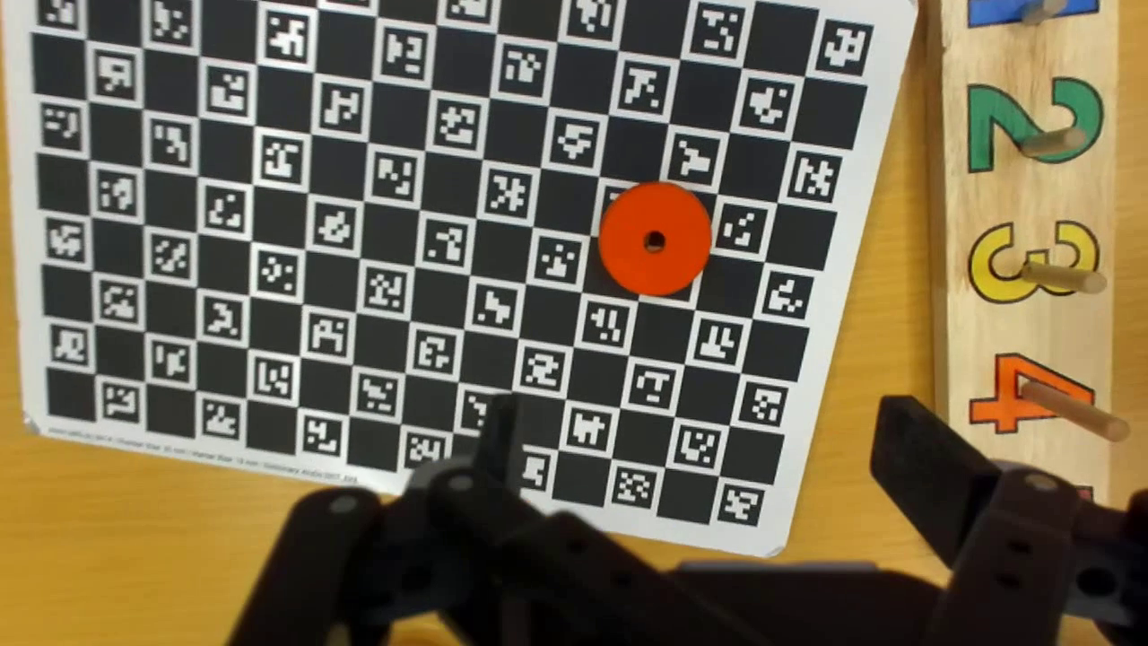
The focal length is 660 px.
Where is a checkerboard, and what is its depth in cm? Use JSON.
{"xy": [404, 269], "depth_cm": 23.5}
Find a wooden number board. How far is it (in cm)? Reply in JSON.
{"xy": [1026, 328], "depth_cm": 22.4}
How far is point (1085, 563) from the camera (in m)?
0.11
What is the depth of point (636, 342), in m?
0.23
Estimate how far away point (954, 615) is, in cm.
7.6
